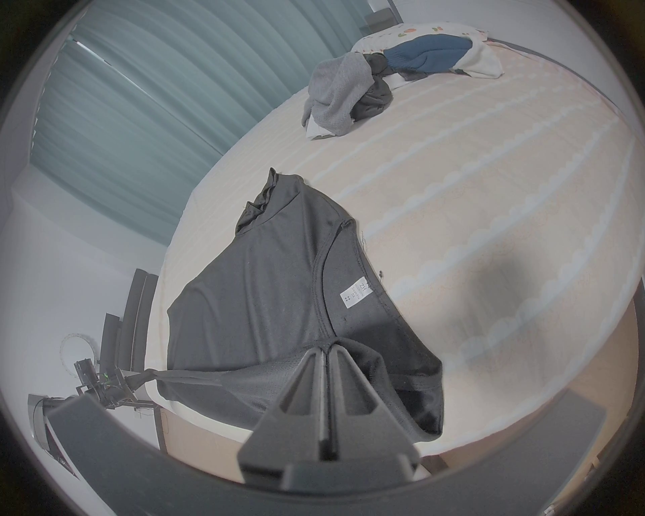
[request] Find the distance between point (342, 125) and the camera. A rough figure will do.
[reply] 28 cm
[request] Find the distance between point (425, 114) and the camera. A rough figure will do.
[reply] 22 cm
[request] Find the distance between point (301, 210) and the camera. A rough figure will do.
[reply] 26 cm
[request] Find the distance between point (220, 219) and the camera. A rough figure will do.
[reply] 47 cm
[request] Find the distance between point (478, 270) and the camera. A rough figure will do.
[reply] 12 cm
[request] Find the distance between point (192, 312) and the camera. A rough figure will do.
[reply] 35 cm
